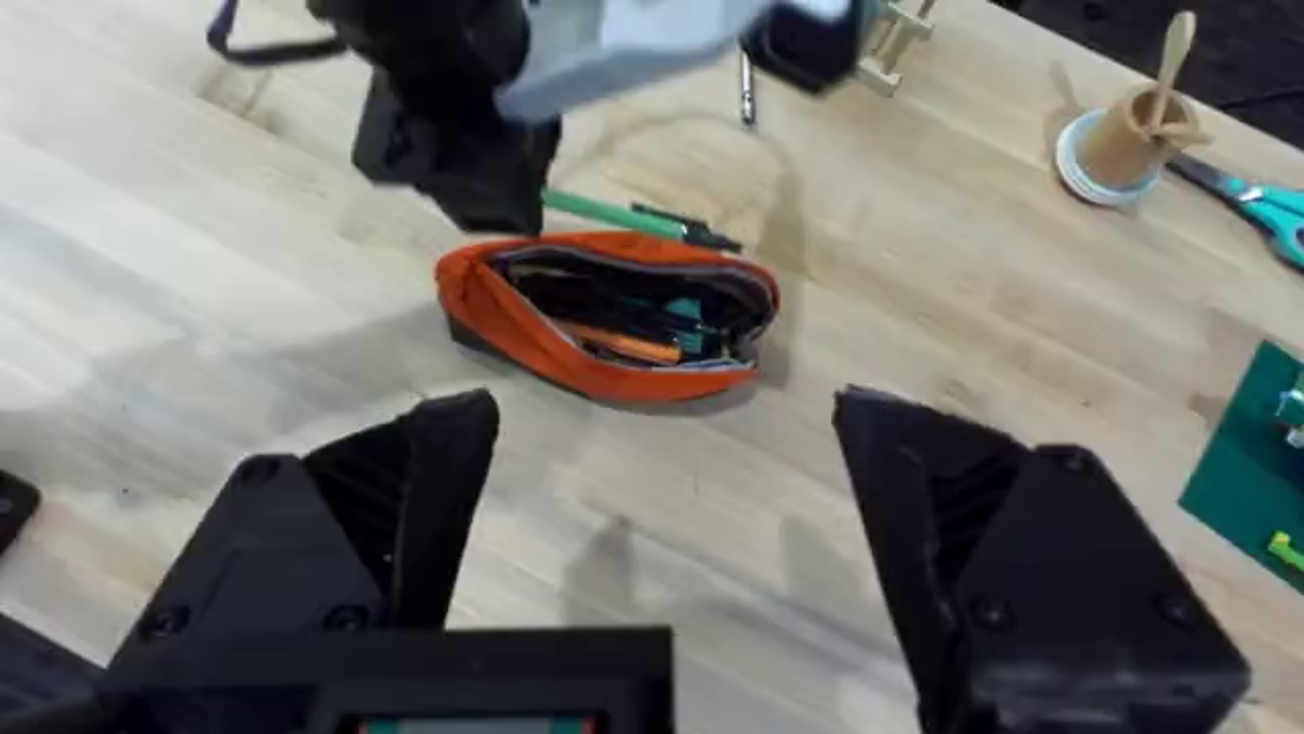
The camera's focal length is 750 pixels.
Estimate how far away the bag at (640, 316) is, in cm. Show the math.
Physical span ≈ 22.0 cm
Opposite edges: (447, 316), (775, 316)
Span in the image = 775 - 447 = 328 px
Distance from the camera = focal length * physical span / span in the image = 750 * 22.0 / 328 = 50.3 cm
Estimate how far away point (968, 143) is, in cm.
61.3
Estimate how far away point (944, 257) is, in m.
0.58
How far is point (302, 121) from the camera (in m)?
0.57
